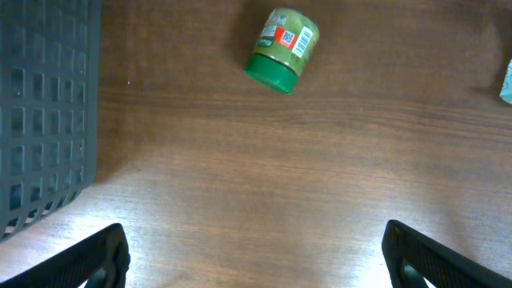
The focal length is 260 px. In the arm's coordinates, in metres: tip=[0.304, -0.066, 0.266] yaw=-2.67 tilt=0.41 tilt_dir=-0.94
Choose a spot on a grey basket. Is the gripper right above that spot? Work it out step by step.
Grey basket: pixel (40, 120)
Spot straight below the gripper: (269, 158)
Offset right in the picture: about -0.235 m
Offset up in the picture: about 0.048 m
Picture right, in the arm's axes = (cos(yaw), sin(yaw)) = (cos(-2.67), sin(-2.67)) = (-0.891, -0.454)
Picture up, in the arm's axes = (-sin(yaw), cos(yaw)) = (0.454, -0.891)
Move = offset right * picture right + offset up * picture up = -0.235 * (-0.891, -0.454) + 0.048 * (0.454, -0.891) = (0.231, 0.064) m
Goal = tip + move = (0.304, -0.066) + (0.231, 0.064) = (0.535, -0.002) m
Length of the move = sqrt(0.231^2 + 0.064^2) = 0.240 m
Lined up (within 0.02 m)? 0.240 >= 0.02, so no
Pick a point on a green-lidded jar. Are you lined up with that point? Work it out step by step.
Green-lidded jar: pixel (282, 49)
Spot straight below the gripper: (269, 158)
Offset right in the picture: about 0.014 m
Offset up in the picture: about 0.132 m
Picture right, in the arm's axes = (cos(yaw), sin(yaw)) = (cos(-2.67), sin(-2.67)) = (-0.891, -0.454)
Picture up, in the arm's axes = (-sin(yaw), cos(yaw)) = (0.454, -0.891)
Move = offset right * picture right + offset up * picture up = 0.014 * (-0.891, -0.454) + 0.132 * (0.454, -0.891) = (0.047, -0.124) m
Goal = tip + move = (0.304, -0.066) + (0.047, -0.124) = (0.351, -0.190) m
Length of the move = sqrt(0.047^2 + (-0.124)^2) = 0.133 m
Lined up (within 0.02 m)? 0.133 >= 0.02, so no
